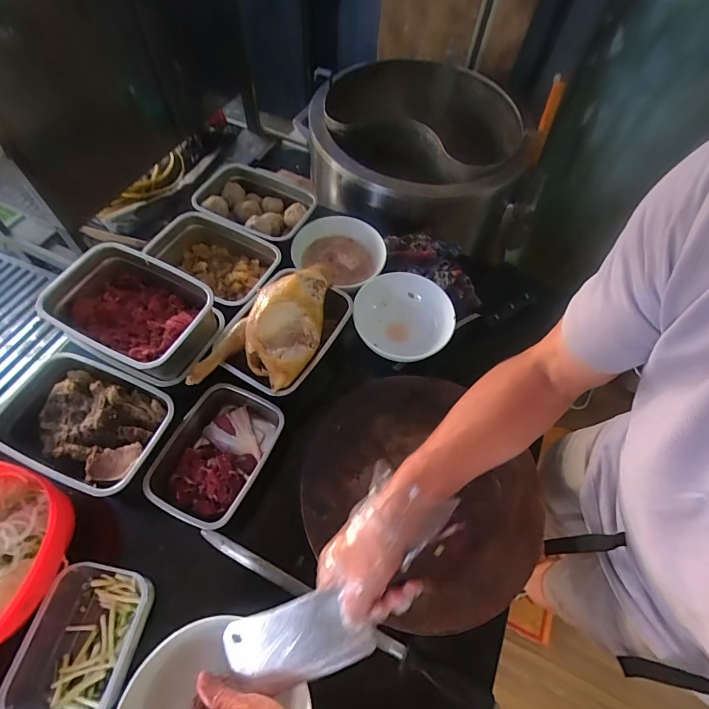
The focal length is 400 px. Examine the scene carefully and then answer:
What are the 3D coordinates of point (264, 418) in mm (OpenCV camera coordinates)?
(-142, 100, 620)

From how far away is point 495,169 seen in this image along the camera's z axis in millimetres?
821

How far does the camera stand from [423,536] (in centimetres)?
37.0

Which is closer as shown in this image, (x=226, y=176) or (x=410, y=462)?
(x=410, y=462)

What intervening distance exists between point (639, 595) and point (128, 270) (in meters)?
0.823

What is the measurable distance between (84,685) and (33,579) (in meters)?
0.134

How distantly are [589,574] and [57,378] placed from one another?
2.785ft

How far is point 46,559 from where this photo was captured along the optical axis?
0.456 metres

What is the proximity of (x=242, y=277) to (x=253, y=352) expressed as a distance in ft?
0.645

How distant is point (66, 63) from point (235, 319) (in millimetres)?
1170

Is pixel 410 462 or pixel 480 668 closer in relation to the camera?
pixel 410 462

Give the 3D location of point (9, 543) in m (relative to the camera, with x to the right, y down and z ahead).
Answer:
(-0.418, 0.230, 0.479)

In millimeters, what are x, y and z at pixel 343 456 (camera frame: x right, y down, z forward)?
(-16, 146, 566)

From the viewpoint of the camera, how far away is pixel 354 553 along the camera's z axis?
0.362 m

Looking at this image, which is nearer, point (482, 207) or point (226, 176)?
point (226, 176)

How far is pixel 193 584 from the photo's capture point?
1.745 feet

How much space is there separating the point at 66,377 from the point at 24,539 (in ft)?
0.676

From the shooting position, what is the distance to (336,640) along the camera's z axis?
398mm

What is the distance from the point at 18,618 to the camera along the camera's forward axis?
1.383ft

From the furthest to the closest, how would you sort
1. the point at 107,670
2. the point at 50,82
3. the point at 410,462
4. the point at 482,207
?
the point at 50,82 > the point at 482,207 > the point at 107,670 > the point at 410,462

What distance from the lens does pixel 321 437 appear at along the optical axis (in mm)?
575

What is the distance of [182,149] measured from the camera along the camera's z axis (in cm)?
182.2

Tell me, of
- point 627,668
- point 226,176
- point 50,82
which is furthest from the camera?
point 50,82
